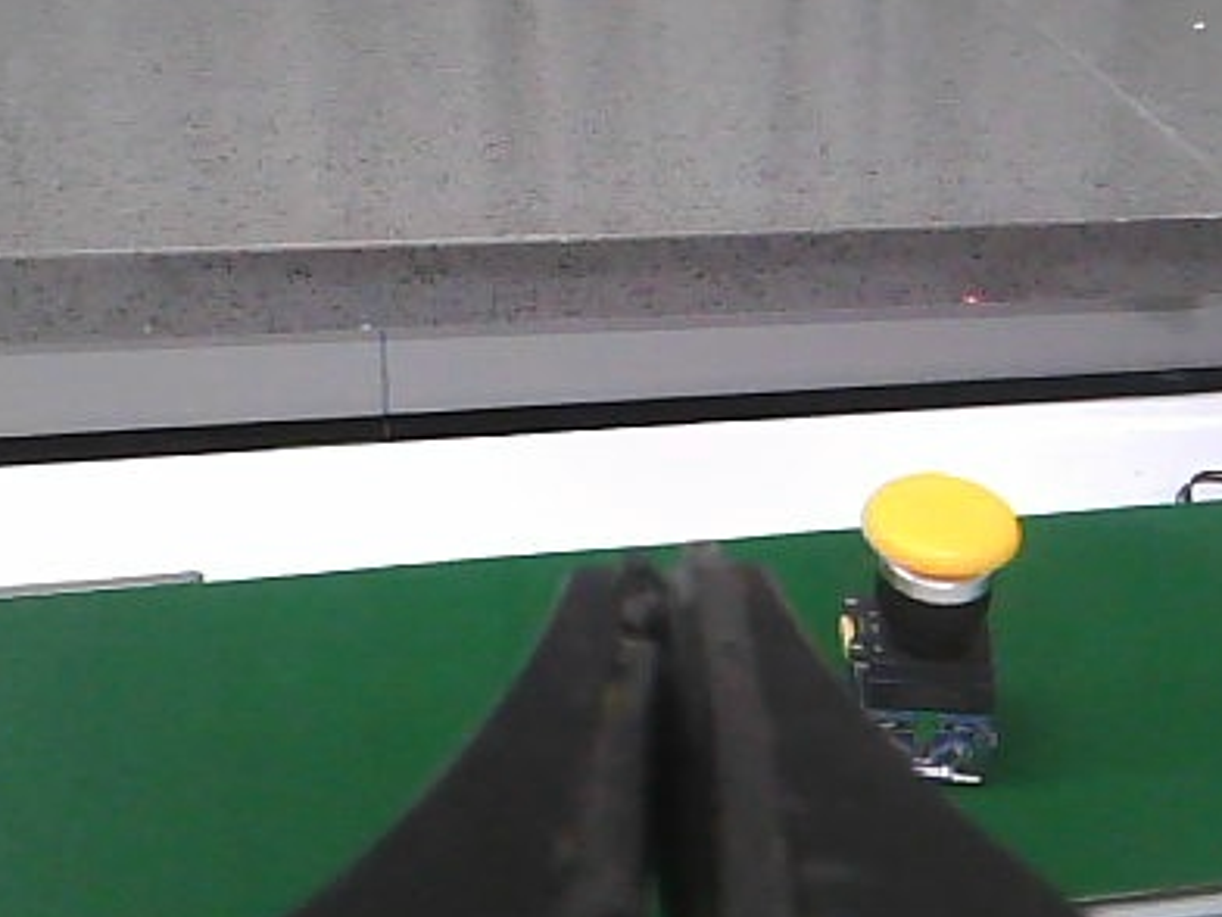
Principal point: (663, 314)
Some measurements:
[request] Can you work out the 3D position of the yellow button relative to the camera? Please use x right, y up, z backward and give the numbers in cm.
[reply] (6.7, -5.2, -38.1)
